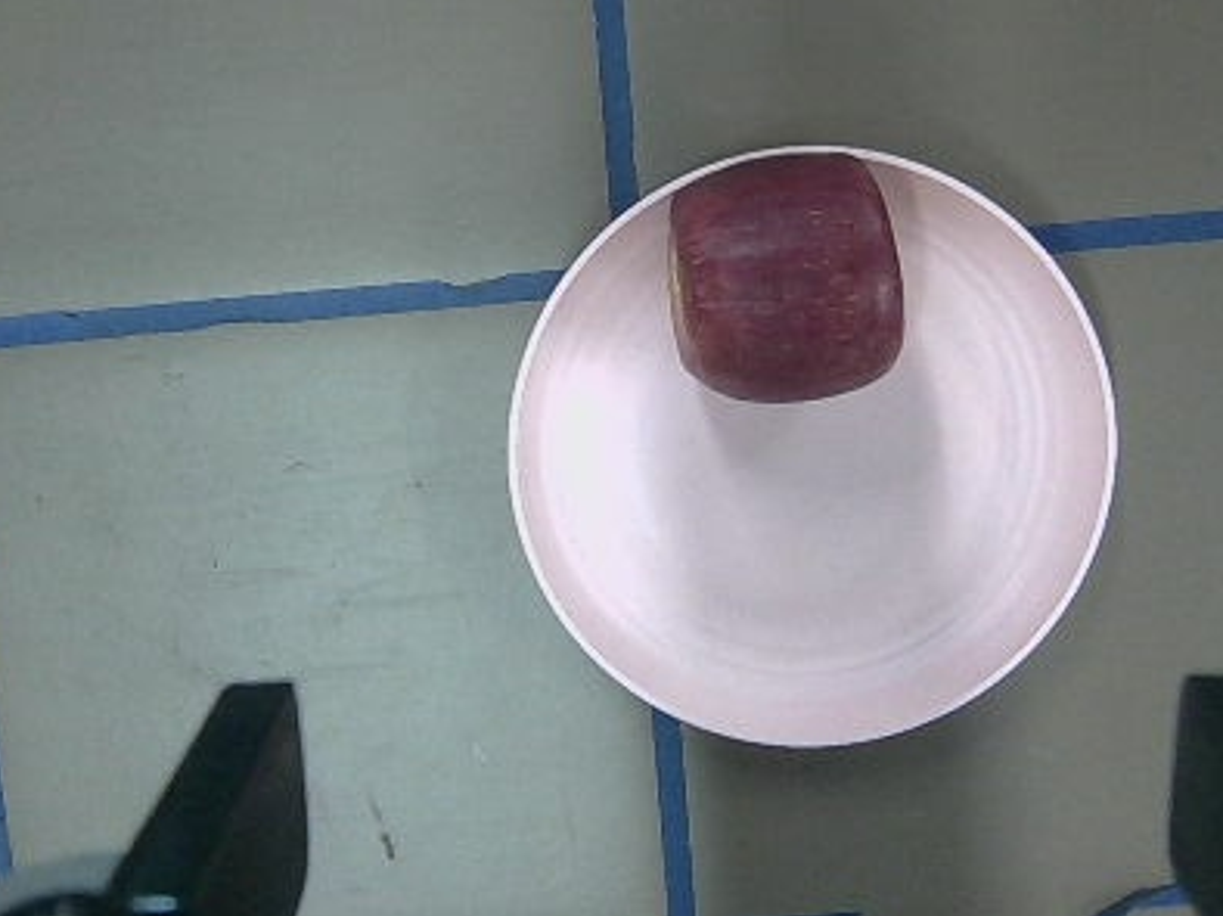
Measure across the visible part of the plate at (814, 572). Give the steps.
Actual size ≈ 19.8 cm
Opposite edges: (510, 445), (1115, 445)
Size in pixels = 1115 − 510 = 605 px
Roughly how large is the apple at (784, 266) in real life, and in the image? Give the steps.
Actual size ≈ 7.3 cm
Opposite edges: (774, 155), (796, 399)
Size in pixels = √((796 − 774)² + (399 − 155)²) = 245 px
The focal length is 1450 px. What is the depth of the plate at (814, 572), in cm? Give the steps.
Depth = focal length × actual size / size in pixels = 1450 × 19.8 / 605 = 47.5 cm
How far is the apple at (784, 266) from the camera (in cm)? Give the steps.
Depth = focal length × actual size / size in pixels = 1450 × 7.3 / 245 = 43.2 cm
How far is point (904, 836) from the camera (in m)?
0.517
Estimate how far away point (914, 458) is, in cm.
49.8
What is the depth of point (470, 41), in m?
0.480
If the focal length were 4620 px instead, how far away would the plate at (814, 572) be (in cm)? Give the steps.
Depth = focal length × actual size / size in pixels = 4620 × 19.8 / 605 = 151.2 cm
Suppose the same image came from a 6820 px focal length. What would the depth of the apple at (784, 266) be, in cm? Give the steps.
Depth = focal length × actual size / size in pixels = 6820 × 7.3 / 245 = 203.2 cm
